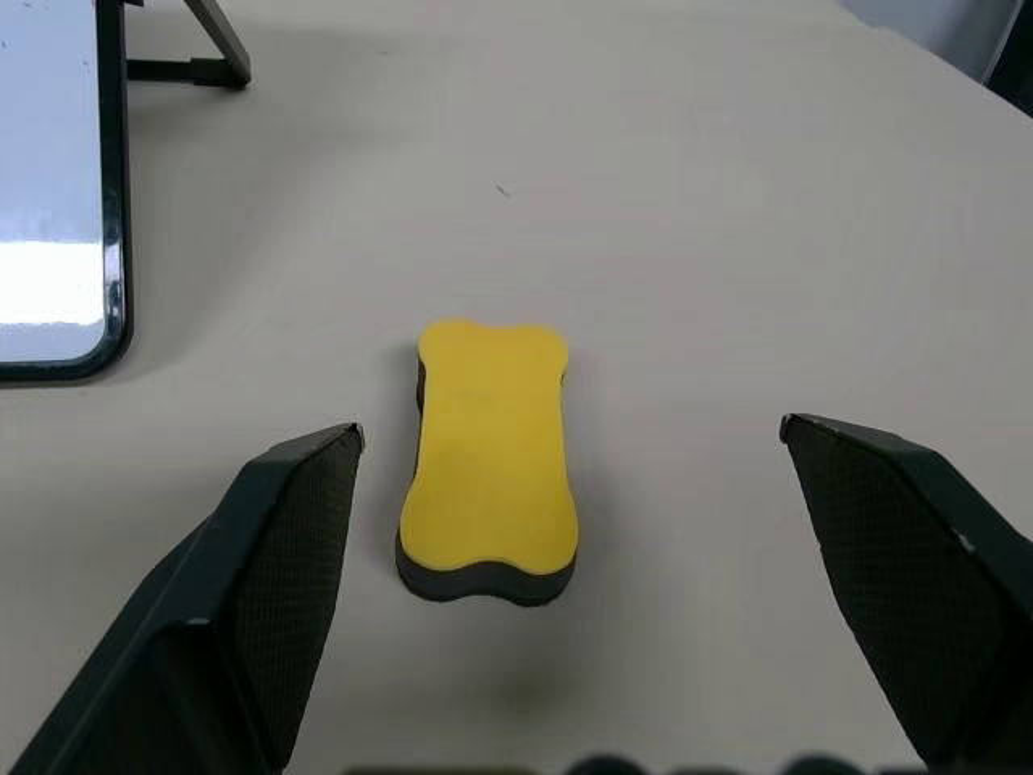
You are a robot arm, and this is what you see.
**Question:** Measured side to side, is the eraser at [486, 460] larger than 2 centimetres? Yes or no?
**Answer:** Yes.

